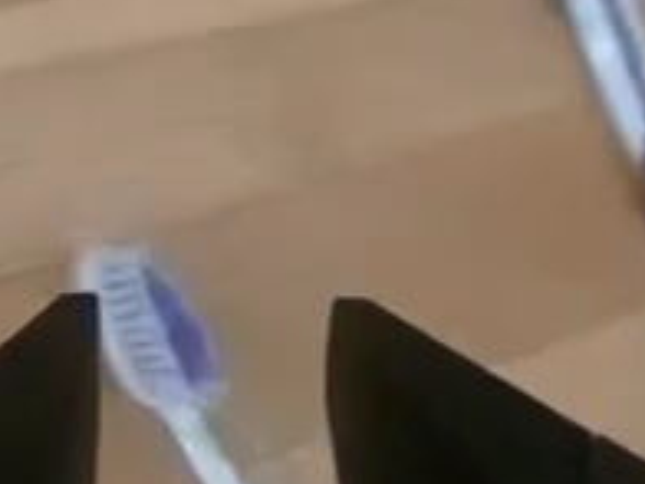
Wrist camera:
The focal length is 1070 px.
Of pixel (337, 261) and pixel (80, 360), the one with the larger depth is pixel (337, 261).
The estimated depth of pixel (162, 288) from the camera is 19.4 cm.
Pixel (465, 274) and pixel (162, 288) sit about 6.7 cm from each other.
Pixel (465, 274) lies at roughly 22.8 cm from the camera.
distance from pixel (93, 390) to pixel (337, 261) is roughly 12.3 cm
